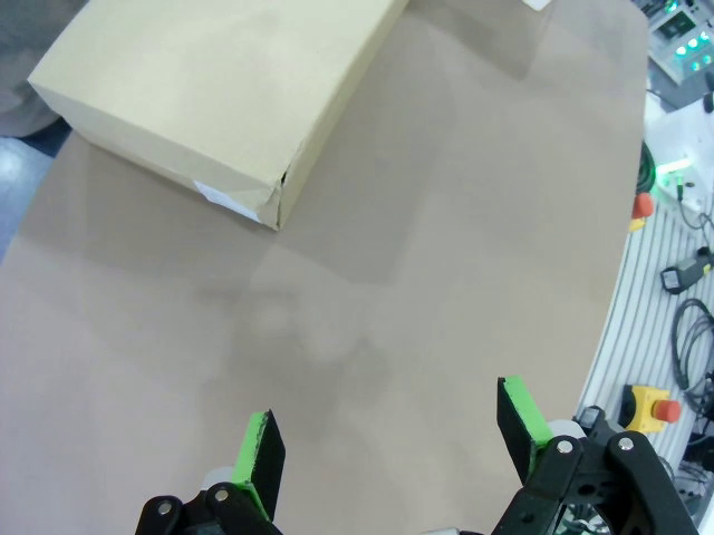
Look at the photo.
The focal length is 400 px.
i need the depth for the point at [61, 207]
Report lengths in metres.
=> It's 0.302 metres away.
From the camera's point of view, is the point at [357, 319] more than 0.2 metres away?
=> yes
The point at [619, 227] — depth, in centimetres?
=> I'd say 42.9 centimetres.
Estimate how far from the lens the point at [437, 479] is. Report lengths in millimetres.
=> 348 millimetres.
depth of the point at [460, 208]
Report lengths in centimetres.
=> It's 38.2 centimetres away.
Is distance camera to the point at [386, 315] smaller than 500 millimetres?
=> yes
